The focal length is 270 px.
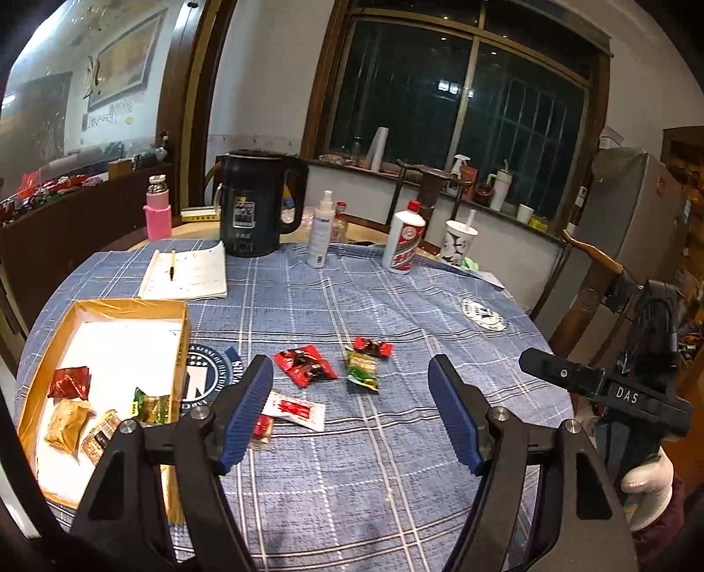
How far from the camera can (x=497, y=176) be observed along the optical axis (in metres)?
1.353

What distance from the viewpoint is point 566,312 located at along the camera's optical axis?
0.918 metres

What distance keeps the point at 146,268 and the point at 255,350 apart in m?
0.342

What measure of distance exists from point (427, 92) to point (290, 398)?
1773 millimetres

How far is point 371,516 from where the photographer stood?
0.650 ft

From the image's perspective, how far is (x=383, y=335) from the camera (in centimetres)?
45.7

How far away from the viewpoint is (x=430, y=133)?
55.27 inches

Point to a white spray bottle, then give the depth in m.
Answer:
(320,230), 0.564 m

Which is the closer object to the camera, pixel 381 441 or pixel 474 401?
pixel 474 401

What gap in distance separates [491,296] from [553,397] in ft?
1.206

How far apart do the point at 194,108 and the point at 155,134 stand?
310 mm

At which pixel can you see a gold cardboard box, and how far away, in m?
(174, 308), 0.349 m

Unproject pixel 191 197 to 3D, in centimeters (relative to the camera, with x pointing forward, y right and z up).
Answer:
(166.7, -116.4, 67.6)

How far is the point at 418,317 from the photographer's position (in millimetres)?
524

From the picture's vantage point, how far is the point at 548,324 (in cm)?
102.3

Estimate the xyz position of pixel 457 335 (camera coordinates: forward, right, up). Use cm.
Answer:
(49.6, 21.2, -9.1)

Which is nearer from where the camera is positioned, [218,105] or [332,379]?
[332,379]

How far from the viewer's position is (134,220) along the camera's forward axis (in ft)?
3.768

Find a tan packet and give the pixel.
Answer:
(68, 424)

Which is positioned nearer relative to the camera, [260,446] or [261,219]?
[260,446]

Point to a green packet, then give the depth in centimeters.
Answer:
(361, 369), 34.6 centimeters

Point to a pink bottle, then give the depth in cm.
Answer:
(157, 209), 57.8 cm

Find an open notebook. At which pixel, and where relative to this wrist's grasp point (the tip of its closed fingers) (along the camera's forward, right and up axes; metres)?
(187, 273), offset (0.343, -0.324, 0.068)
